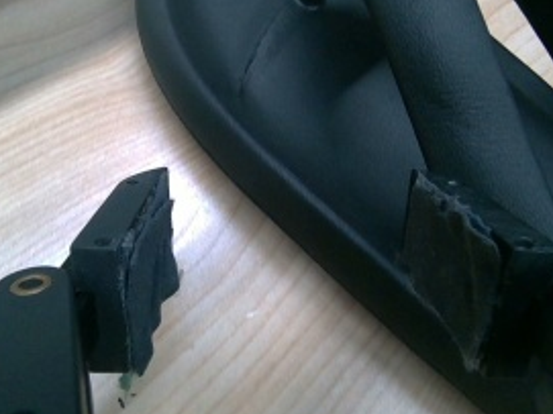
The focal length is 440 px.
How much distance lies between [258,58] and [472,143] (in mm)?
75

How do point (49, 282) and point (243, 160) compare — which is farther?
point (243, 160)

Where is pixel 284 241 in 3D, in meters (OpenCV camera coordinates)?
(0.002, 0.011, 0.146)

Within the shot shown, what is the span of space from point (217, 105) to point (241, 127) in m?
0.01

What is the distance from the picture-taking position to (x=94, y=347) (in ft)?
0.24

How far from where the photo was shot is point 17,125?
0.447 feet

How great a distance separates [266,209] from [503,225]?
0.239 feet

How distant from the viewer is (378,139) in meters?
0.15

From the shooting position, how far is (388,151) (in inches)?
5.77

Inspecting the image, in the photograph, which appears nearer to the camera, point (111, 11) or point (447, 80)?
point (447, 80)

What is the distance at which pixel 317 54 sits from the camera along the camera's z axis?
15.7 centimetres

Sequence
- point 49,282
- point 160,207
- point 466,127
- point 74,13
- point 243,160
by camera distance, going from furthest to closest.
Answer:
point 74,13, point 243,160, point 466,127, point 160,207, point 49,282

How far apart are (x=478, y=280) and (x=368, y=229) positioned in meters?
0.05

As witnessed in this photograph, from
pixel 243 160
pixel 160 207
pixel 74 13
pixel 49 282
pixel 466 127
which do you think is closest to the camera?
pixel 49 282

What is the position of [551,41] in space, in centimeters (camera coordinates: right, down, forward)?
(9.5, -5.7, 15.7)

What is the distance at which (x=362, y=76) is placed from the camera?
0.16 m

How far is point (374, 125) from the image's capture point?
0.15m

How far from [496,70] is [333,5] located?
7.5cm

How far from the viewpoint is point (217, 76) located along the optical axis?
0.456 feet

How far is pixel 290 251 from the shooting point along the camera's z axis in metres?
0.14

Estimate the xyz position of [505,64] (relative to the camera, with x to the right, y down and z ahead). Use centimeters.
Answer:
(8.2, -5.1, 16.3)

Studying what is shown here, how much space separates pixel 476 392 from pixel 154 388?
8.4 cm

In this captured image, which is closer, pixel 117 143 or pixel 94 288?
pixel 94 288
